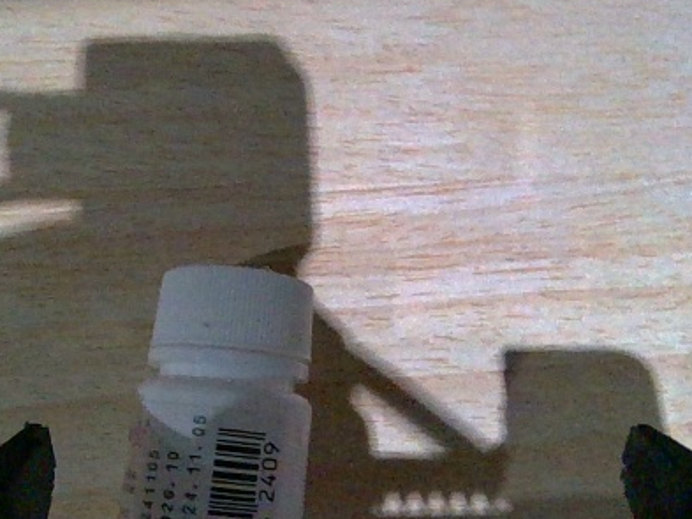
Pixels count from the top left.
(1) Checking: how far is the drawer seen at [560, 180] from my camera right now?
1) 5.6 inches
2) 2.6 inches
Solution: 1) 5.6 inches
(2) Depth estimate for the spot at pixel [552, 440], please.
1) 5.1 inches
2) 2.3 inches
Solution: 1) 5.1 inches
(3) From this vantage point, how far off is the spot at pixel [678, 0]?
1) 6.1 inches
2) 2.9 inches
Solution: 1) 6.1 inches
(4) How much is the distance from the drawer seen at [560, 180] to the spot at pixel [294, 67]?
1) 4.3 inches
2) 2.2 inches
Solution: 2) 2.2 inches
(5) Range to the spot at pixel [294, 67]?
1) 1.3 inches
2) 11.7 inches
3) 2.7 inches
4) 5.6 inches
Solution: 4) 5.6 inches
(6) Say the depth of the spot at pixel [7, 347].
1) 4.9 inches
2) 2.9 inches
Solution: 1) 4.9 inches
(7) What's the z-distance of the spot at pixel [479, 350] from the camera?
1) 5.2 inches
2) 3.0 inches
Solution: 1) 5.2 inches
